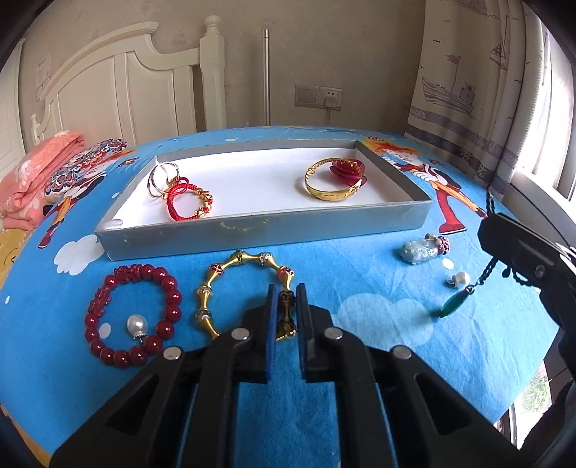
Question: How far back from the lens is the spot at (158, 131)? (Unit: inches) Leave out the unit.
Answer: 29.4

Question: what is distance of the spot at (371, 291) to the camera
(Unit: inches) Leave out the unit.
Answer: 5.5

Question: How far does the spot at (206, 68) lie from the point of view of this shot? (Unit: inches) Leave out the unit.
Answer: 22.8

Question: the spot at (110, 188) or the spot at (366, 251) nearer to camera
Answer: spot at (366, 251)

